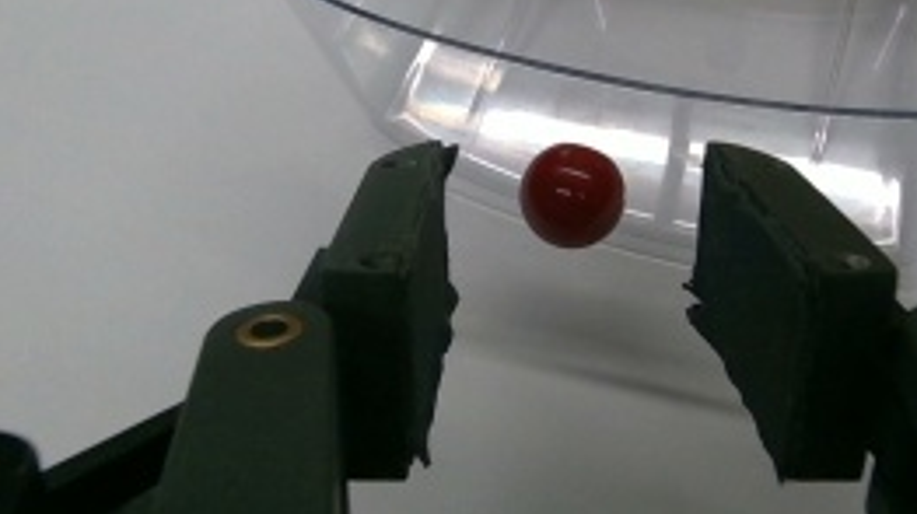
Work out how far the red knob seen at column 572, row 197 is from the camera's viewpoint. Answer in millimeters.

123 millimeters.

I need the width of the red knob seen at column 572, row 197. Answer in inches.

0.7 inches.

